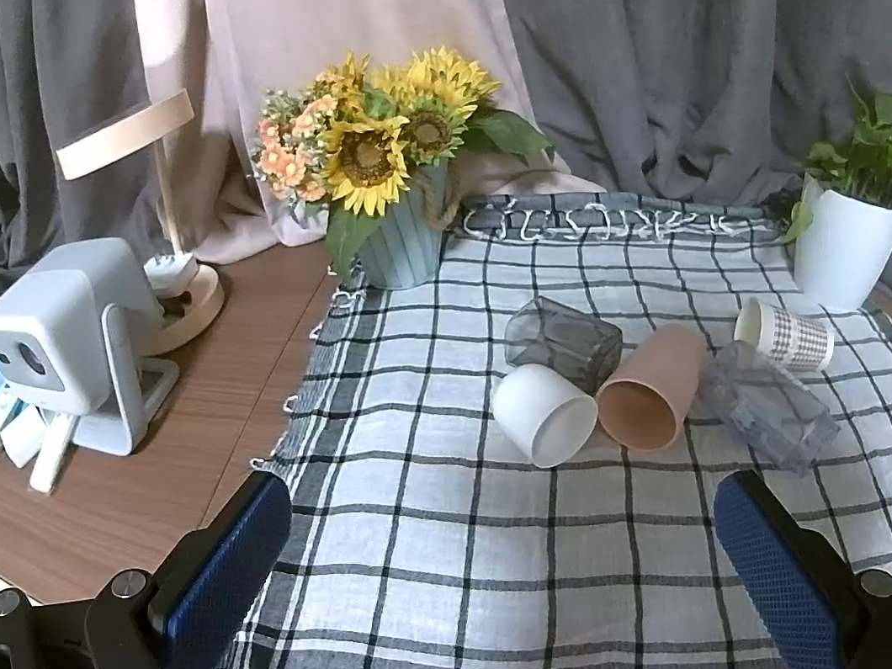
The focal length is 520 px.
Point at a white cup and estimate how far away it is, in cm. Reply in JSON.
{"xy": [538, 408], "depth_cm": 37.6}
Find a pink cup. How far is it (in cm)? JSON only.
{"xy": [669, 385], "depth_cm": 38.2}
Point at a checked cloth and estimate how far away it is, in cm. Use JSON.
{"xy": [454, 594], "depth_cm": 32.0}
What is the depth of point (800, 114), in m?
0.591
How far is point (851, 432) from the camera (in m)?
0.401
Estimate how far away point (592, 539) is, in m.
0.349
